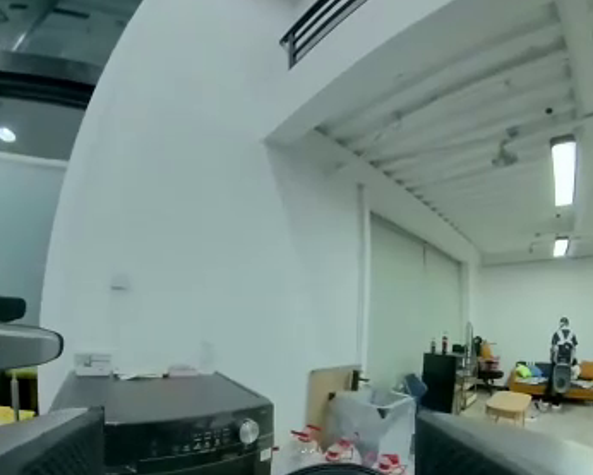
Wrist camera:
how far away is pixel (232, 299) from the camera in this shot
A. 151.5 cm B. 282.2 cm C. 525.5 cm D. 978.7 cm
A
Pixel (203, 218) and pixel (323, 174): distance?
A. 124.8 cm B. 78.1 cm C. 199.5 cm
A
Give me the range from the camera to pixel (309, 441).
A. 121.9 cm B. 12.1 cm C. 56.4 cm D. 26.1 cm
A
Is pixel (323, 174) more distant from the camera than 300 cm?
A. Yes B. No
B
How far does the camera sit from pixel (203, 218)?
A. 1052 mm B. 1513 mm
B
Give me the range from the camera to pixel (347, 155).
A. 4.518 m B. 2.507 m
B
